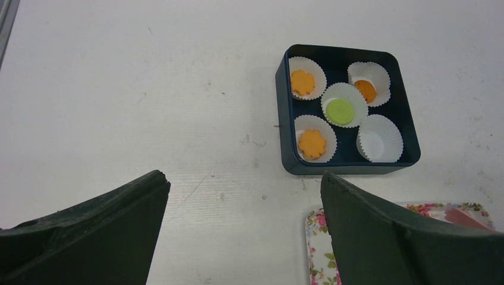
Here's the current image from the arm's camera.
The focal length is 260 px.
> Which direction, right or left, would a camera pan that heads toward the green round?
right
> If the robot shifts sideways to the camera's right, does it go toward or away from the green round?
toward
